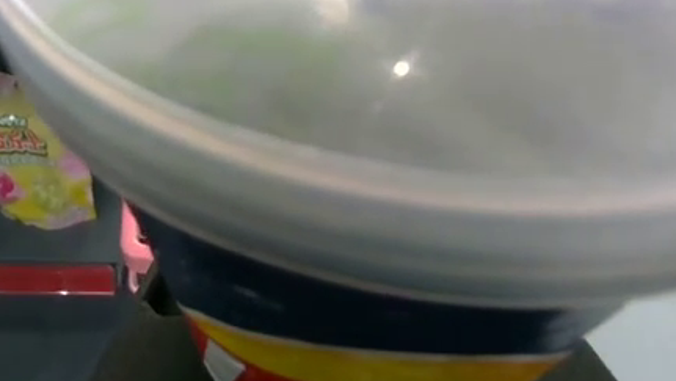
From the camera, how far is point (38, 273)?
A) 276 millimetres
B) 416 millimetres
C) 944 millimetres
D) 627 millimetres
D

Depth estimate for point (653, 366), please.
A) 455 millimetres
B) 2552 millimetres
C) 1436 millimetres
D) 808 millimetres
C

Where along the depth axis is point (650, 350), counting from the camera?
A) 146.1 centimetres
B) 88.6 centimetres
A

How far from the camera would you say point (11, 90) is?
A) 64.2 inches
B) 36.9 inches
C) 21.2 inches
C

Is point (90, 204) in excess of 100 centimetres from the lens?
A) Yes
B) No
B

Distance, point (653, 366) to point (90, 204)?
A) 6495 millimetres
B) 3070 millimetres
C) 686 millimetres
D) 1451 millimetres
D

